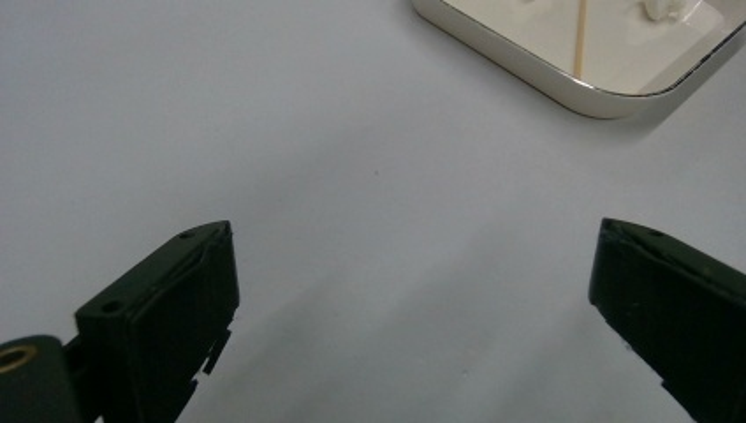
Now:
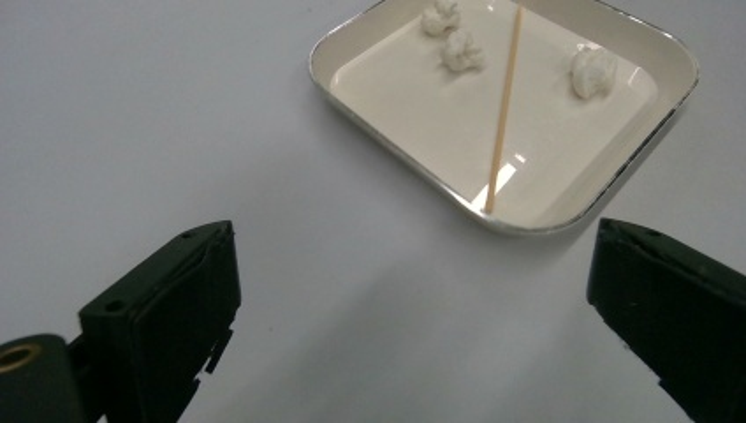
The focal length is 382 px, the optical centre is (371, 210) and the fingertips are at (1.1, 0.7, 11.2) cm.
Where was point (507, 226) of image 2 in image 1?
[600, 89]
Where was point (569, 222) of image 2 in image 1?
[659, 92]
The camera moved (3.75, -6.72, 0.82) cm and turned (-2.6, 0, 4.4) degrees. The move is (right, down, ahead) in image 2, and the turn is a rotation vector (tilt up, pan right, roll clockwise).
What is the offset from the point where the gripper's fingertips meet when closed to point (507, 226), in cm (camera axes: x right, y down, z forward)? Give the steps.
In image 1: (600, 89)
Lens distortion: small
With the camera's turn undone = (600, 89) rotated by (2.6, 0, -4.4) degrees = (593, 52)
Shift in y = 52 − 226 = -174 px
Pixels from centre = 52 − 210 = -158 px
Depth = (focal length × move down − pixels from centre × move ahead) / shift = (382 × (-6.72) − (-158) × 0.82) / (-174) = (-2567.04 − (-129.56)) / (-174) = -2437.48 / (-174) = 14.0 cm
Right of the camera = (x − centre x) × depth / focal length = (507 − 371) × 14.0 / 382 = 5.0 cm
Down from the camera = (y − centre y) × depth / focal length = (226 − 210) × 14.0 / 382 = 0.6 cm
From the fingertips = (right, down, depth) − fingertips = (5.0, 0.6, 14.0) − (1.1, 0.7, 11.2) = (3.9, -0.1, 2.8) cm
Between the fingers? no
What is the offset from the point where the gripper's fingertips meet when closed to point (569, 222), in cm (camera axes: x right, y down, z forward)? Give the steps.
In image 1: (659, 92)
Lens distortion: small
With the camera's turn undone = (659, 92) rotated by (2.6, 0, -4.4) degrees = (653, 50)
Shift in y = 50 − 222 = -172 px
Pixels from centre = 50 − 210 = -160 px
Depth = (focal length × move down − pixels from centre × move ahead) / shift = (382 × (-6.72) − (-160) × 0.82) / (-172) = (-2567.04 − (-131.2)) / (-172) = -2435.84 / (-172) = 14.2 cm
Right of the camera = (x − centre x) × depth / focal length = (569 − 371) × 14.2 / 382 = 7.4 cm
Down from the camera = (y − centre y) × depth / focal length = (222 − 210) × 14.2 / 382 = 0.4 cm
From the fingertips = (right, down, depth) − fingertips = (7.4, 0.4, 14.2) − (1.1, 0.7, 11.2) = (6.3, -0.3, 3.0) cm
Between the fingers? no
